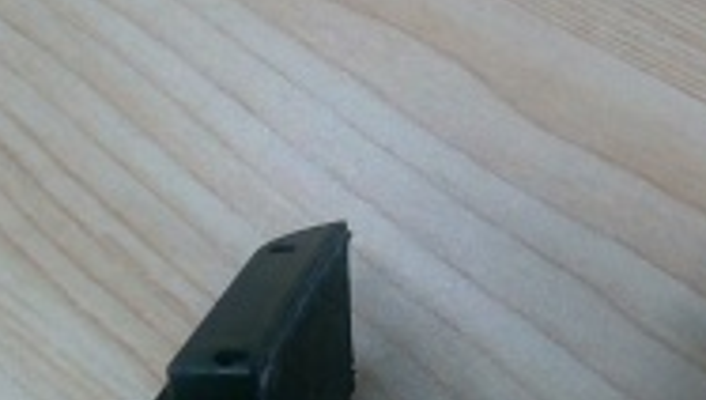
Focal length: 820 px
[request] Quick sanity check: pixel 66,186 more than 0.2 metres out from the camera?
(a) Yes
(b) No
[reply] b
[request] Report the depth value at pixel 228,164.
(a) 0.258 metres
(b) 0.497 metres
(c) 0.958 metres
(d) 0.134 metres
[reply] d
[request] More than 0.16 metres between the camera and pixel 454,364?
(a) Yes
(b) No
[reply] b
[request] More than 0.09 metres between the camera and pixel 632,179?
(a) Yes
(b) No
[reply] a
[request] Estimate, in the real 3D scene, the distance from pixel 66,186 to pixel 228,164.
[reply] 0.025 metres.
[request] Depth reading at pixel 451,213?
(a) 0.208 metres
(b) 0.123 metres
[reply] b
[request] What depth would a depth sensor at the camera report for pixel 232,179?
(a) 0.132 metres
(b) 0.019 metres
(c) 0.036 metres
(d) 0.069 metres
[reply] a
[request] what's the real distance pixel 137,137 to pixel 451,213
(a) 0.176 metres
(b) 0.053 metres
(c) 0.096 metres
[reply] b
